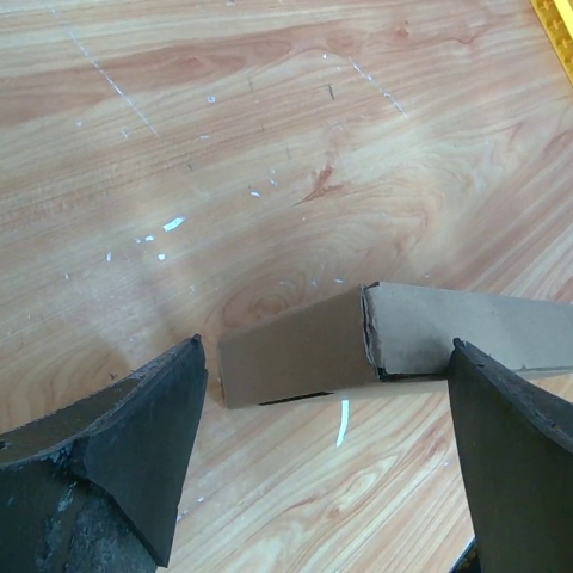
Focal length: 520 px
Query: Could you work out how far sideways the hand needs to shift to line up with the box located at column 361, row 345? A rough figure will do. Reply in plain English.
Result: Relative to the jaws, the side-to-side position of the box is 1cm right.
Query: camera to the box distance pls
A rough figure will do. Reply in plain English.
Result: The box is at a depth of 13cm.
